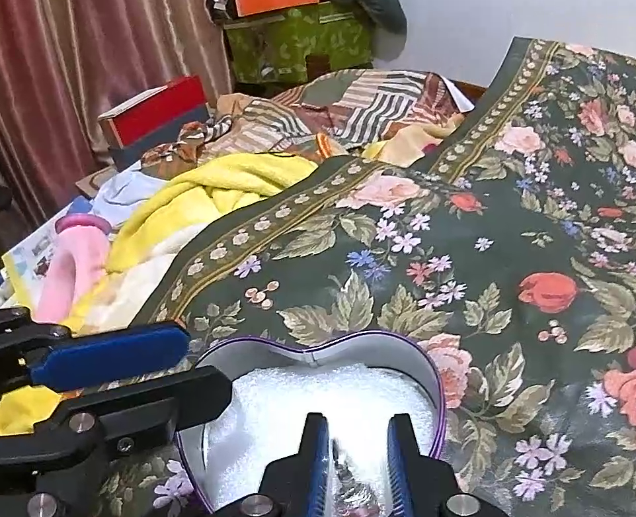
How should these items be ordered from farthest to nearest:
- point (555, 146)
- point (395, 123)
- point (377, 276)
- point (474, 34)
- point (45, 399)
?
1. point (474, 34)
2. point (395, 123)
3. point (555, 146)
4. point (45, 399)
5. point (377, 276)

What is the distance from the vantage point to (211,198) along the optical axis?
1.333 ft

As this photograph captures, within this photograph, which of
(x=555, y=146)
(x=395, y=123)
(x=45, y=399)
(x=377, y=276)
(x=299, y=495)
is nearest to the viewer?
(x=299, y=495)

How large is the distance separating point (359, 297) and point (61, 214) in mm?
810

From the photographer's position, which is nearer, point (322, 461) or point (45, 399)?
point (322, 461)

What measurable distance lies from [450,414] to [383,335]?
4.7cm

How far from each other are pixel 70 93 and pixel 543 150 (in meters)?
1.561

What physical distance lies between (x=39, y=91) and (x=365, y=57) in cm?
128.2

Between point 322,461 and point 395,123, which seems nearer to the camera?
point 322,461

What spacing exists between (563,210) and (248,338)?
1.110 ft

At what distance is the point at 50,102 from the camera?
1.208m

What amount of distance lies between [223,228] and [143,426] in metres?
0.199

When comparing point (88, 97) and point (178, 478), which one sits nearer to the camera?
point (178, 478)

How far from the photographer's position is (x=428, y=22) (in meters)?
1.356

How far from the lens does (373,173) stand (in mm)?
298

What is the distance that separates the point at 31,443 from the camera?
7.0cm

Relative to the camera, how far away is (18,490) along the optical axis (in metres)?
0.062

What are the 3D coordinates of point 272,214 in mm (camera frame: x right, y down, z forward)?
(-32, -31, 285)

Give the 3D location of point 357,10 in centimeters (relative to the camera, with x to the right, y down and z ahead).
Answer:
(12.9, -98.3, 138.8)

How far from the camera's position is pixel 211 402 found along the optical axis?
0.375 ft

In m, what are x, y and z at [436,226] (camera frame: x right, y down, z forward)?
(0.069, -0.020, 0.232)

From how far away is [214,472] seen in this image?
0.132 m

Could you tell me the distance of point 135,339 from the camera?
125 mm
